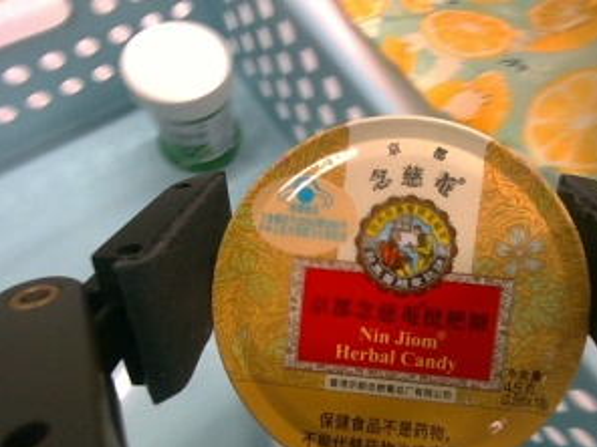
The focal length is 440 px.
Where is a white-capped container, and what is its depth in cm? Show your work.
Pixel: (174, 57)
Edge pixels: (139, 100), (231, 91)
Size in the image = √((231 − 139)² + (100 − 91)²) = 92 px
Physical size ≈ 3.5 cm
Depth = focal length × physical size / size in the image = 440 × 3.5 / 92 = 16.7 cm
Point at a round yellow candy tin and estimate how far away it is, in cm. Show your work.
Pixel: (400, 284)
Edge pixels: (214, 299), (587, 299)
Size in the image = 587 − 214 = 373 px
Physical size ≈ 6.3 cm
Depth = focal length × physical size / size in the image = 440 × 6.3 / 373 = 7.4 cm
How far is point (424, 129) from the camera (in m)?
0.072
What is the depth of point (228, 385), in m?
0.183
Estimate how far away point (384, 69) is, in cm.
25.0
